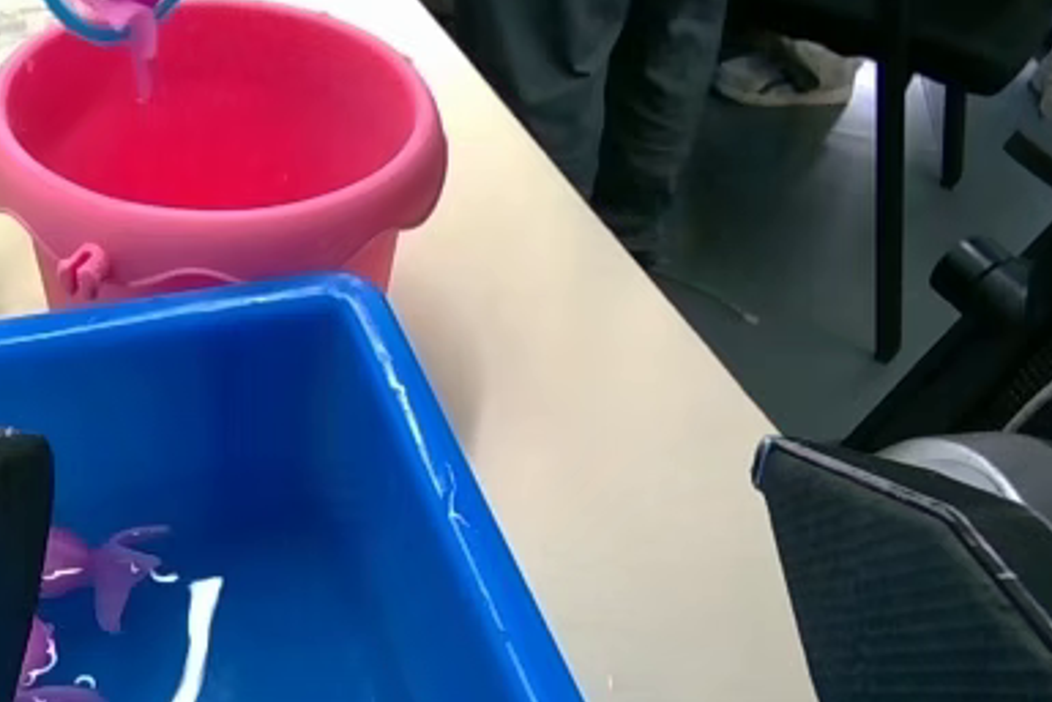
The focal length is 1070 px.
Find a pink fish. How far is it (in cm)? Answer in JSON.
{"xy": [113, 569], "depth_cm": 23.1}
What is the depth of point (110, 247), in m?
0.23
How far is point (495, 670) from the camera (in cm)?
16.2
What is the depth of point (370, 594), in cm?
22.4
